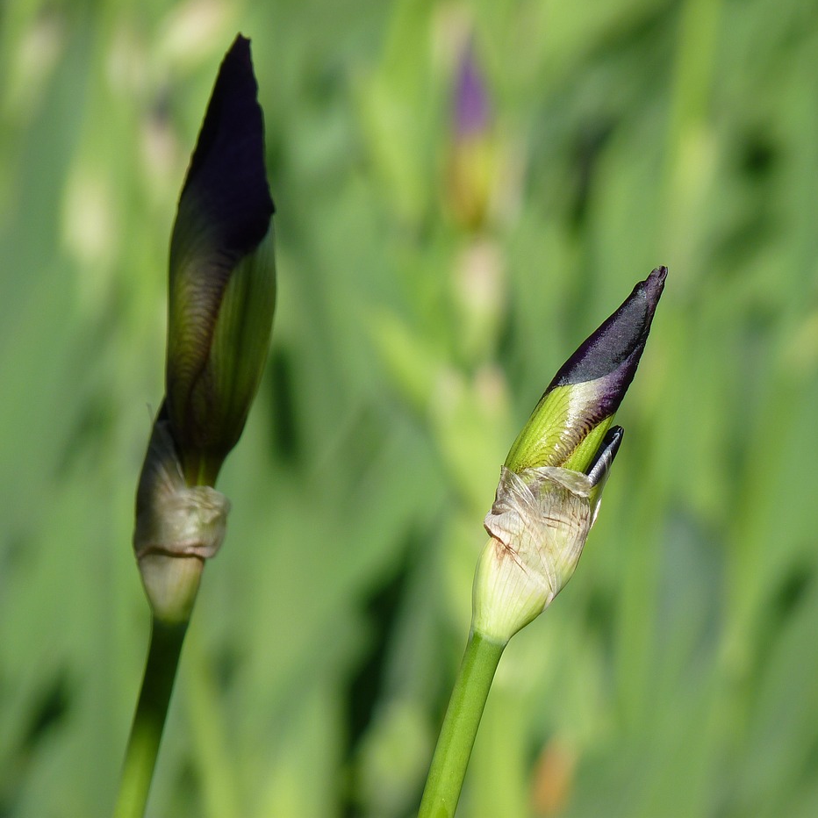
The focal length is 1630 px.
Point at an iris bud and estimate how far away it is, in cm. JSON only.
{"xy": [209, 341], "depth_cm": 26.0}
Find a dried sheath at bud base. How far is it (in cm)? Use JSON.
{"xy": [173, 528], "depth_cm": 26.9}
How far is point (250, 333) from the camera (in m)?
0.264
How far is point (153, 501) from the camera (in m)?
0.271
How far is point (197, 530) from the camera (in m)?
0.270
